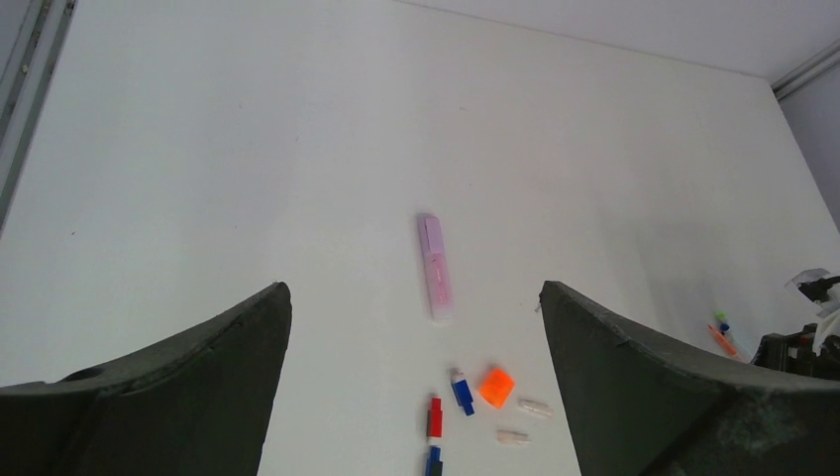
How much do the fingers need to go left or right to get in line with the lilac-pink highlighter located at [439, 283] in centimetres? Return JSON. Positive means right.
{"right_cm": 2.0}
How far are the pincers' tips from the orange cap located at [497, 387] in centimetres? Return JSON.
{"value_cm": 32.0}
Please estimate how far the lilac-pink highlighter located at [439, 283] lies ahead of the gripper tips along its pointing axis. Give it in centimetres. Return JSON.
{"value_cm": 17.2}
